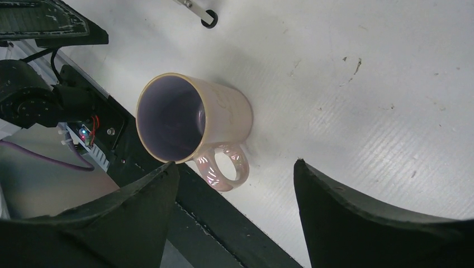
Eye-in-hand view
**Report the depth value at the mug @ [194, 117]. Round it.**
12 inches.

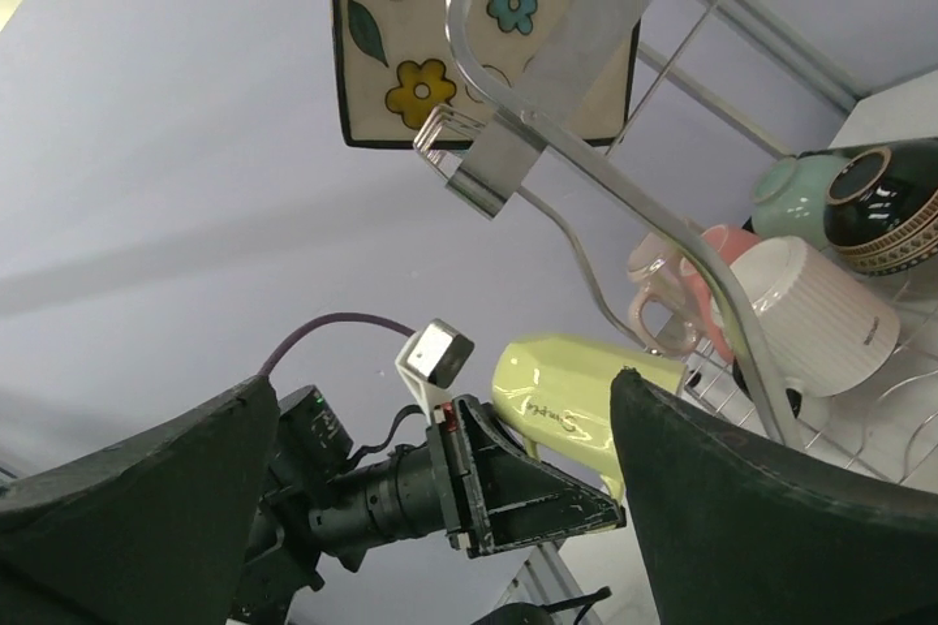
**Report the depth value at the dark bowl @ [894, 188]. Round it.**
16 inches.

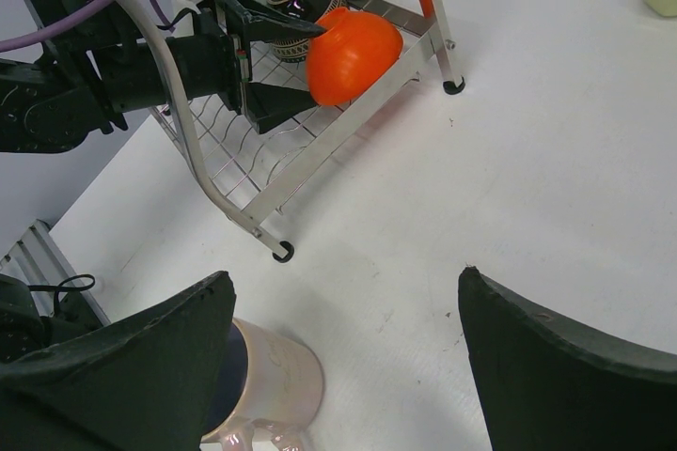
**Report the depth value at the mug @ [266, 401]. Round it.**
11 inches.

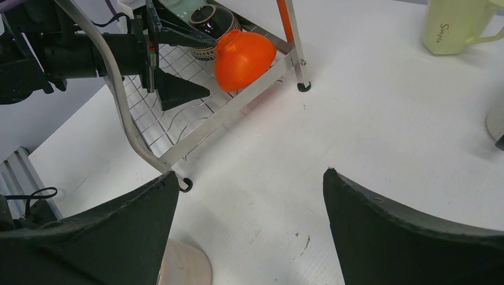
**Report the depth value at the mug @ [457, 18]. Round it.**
13 inches.

